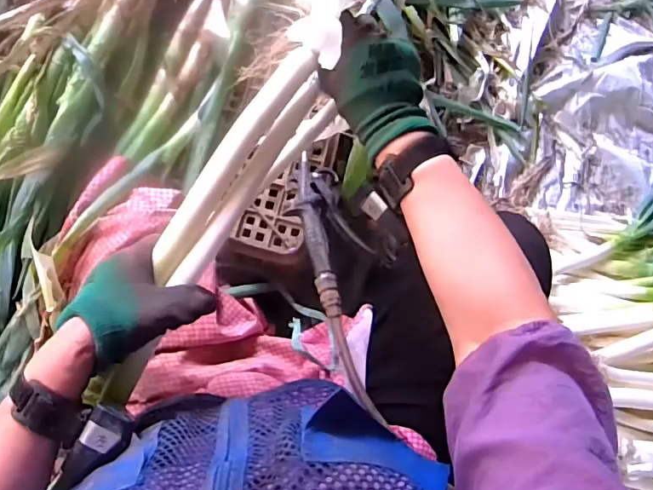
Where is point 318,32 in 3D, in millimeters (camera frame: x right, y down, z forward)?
(-1, -190, 451)

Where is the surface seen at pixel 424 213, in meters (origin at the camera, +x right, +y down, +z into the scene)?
(0.082, -0.024, 0.430)

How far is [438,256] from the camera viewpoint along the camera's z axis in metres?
0.417

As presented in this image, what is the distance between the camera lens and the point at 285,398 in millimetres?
486

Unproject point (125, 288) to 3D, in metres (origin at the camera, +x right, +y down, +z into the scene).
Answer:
(-0.154, 0.037, 0.386)

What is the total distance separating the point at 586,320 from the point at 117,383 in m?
0.737

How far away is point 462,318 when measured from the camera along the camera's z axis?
0.397 metres

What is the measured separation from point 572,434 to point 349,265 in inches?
25.09

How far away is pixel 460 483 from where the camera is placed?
30.6 centimetres

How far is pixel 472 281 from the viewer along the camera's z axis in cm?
39.3

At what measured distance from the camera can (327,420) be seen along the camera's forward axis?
339 millimetres

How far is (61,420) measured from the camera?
0.348 meters

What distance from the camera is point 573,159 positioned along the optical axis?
3.599 feet

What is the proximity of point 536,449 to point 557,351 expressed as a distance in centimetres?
7.1

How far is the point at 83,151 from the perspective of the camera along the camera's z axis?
0.632 m
